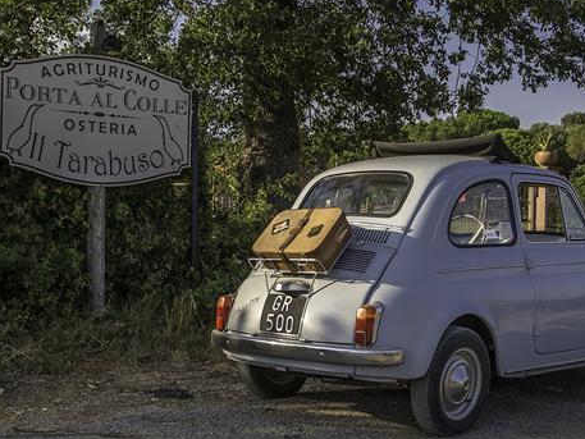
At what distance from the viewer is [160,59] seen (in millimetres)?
10064

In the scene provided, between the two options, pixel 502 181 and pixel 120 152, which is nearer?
pixel 502 181

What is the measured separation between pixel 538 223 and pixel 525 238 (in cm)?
76

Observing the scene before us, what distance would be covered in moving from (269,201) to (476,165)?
4.34 m

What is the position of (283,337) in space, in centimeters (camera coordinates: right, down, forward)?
(-6, 74, 510)

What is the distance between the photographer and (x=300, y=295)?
5.15 meters

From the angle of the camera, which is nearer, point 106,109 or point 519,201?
point 519,201

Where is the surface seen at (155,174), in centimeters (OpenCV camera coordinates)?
(-133, -44, 796)

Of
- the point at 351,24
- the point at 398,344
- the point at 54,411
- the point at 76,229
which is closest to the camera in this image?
the point at 398,344

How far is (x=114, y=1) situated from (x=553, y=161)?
827 centimetres

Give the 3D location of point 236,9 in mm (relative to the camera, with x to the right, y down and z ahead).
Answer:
(-664, -2479, 9600)

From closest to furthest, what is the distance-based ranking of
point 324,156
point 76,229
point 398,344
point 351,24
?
1. point 398,344
2. point 76,229
3. point 351,24
4. point 324,156

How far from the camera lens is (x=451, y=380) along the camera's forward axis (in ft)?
16.3

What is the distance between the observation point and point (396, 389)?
6206 millimetres

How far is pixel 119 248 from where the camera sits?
25.7 feet

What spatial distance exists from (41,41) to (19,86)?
4.25ft

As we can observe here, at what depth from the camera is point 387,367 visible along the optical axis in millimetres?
4674

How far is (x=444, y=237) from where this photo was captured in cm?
526

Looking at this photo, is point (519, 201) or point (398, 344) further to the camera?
point (519, 201)

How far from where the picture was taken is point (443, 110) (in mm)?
12323

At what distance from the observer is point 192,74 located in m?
10.2

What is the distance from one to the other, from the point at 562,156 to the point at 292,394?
30.1 m

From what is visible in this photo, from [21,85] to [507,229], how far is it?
14.4ft
